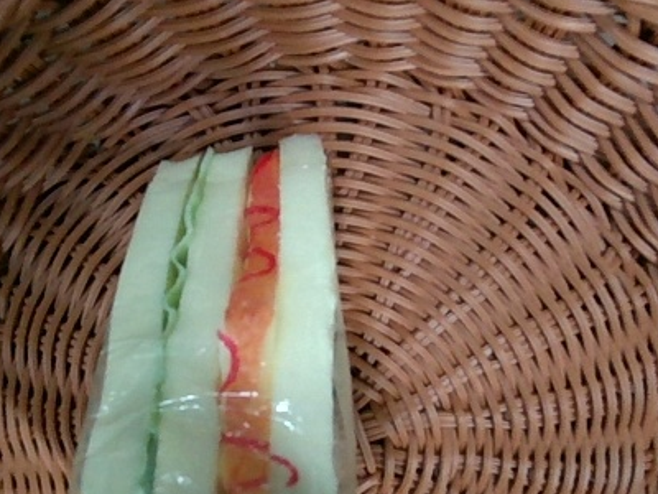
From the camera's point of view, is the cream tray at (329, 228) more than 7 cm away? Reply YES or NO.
I don't see the cream tray anywhere in the frame.
Figure out whether the spot at pixel (129, 20) or the sandwich at (213, 430) is nearer the camera.
Of the sandwich at (213, 430) and the spot at pixel (129, 20), the one in front from the camera's view is the sandwich at (213, 430).
For this image, determine the depth of the spot at pixel (236, 53). Give it in cm.
Looking through the camera, the spot at pixel (236, 53) is about 18.1 cm away.
